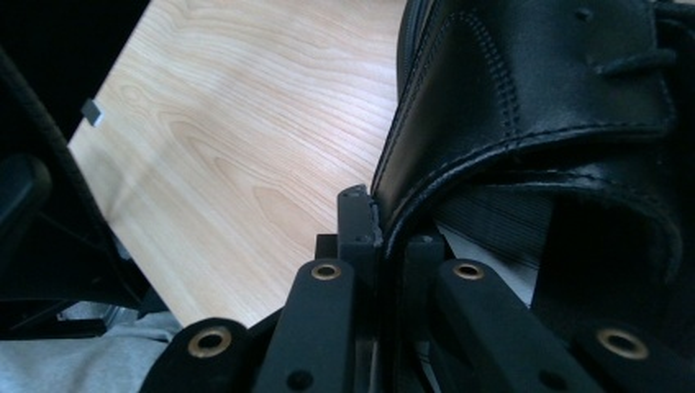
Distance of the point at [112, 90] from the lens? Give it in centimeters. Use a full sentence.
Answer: From the lens, the point at [112, 90] is about 44.2 centimeters away.
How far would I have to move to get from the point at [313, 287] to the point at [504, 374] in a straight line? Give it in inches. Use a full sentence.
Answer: The distance of the point at [313, 287] from the point at [504, 374] is about 1.4 inches.
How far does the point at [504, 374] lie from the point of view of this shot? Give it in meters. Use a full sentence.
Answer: Along the camera's viewing axis, the point at [504, 374] is 0.048 meters out.
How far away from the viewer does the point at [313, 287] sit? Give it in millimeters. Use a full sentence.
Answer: The camera is separated from the point at [313, 287] by 69 millimeters.
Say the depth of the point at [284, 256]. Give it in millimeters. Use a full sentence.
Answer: Looking through the camera, the point at [284, 256] is about 260 millimeters away.
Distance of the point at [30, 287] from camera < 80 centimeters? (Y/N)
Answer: Y.
